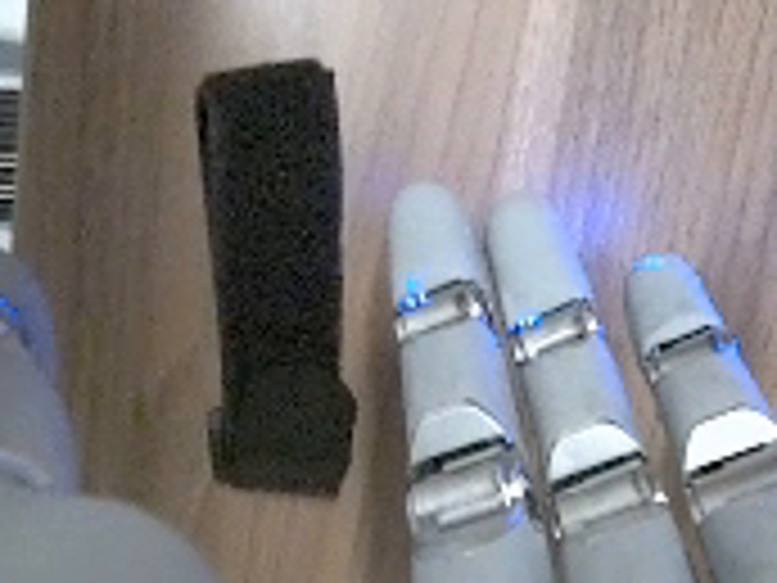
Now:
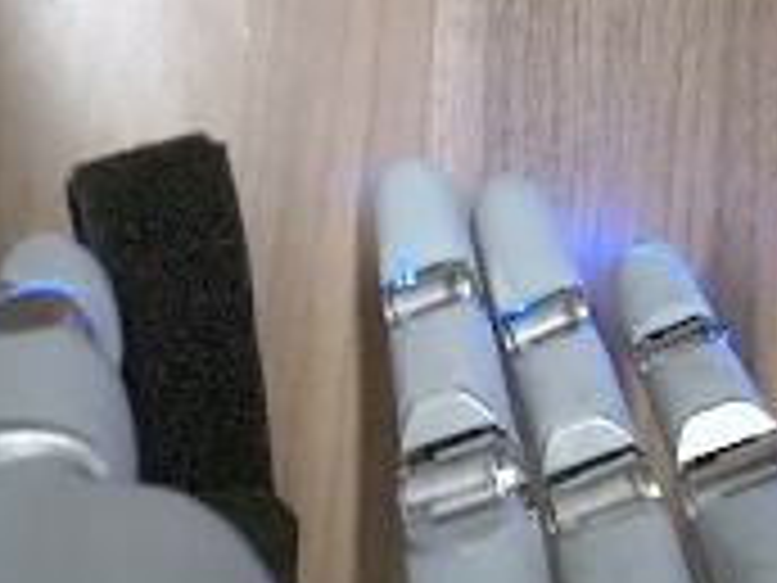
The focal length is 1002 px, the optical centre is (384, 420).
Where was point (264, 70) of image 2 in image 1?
[376, 9]
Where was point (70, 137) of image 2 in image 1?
[203, 50]
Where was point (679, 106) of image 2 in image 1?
[751, 86]
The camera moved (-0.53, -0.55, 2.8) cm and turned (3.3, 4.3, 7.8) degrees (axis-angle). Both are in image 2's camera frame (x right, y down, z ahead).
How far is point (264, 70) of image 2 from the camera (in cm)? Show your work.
Match in image 1: (376, 9)
Lens distortion: small, but non-square pixels can throw off triangulation
Estimated depth ≈ 19.5 cm
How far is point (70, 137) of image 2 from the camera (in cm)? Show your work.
Match in image 1: (203, 50)
Lens distortion: small, but non-square pixels can throw off triangulation
Estimated depth ≈ 19.0 cm
